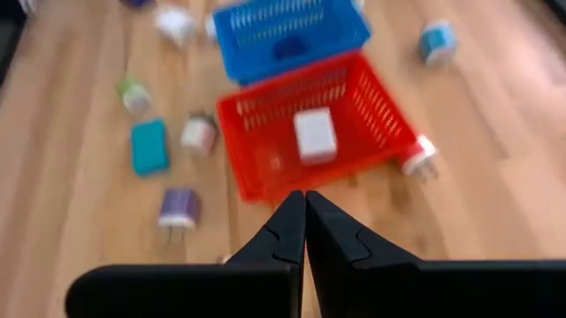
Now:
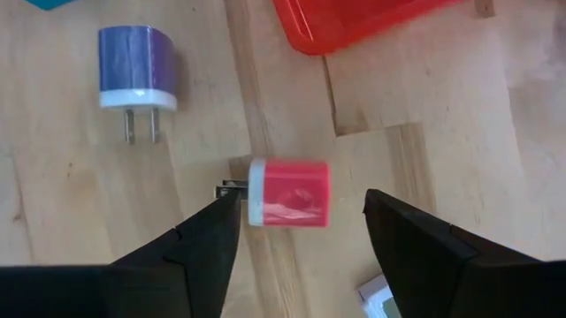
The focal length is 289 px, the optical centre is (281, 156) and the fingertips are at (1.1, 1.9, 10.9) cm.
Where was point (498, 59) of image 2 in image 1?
[362, 209]
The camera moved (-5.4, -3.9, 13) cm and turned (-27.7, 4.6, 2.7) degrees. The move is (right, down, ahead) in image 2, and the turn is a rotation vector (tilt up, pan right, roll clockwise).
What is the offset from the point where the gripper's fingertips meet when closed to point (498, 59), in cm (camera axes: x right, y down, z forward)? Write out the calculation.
In image 1: (362, 209)
Lens distortion: small
Corrected for the turn = (362, 209) rotated by (27.7, -4.6, -2.7) degrees = (338, 63)
Parallax in x = 338 - 498 = -160 px
Pixels from centre = 338 - 281 = 57 px
Depth = (focal length * move right - pixels from centre * move ahead) / parallax = (289 * (-5.4) - 57 * 13) / (-160) = (-1560.6 - 741) / (-160) = -2301.6 / (-160) = 14.4 cm
Right of the camera ≈ 11.0 cm
Down from the camera ≈ -4.9 cm
Offset = (right, down, depth) - fingertips = (11.0, -4.9, 14.4) - (1.1, 1.9, 10.9) = (9.9, -6.8, 3.5) cm
Between the fingers? no
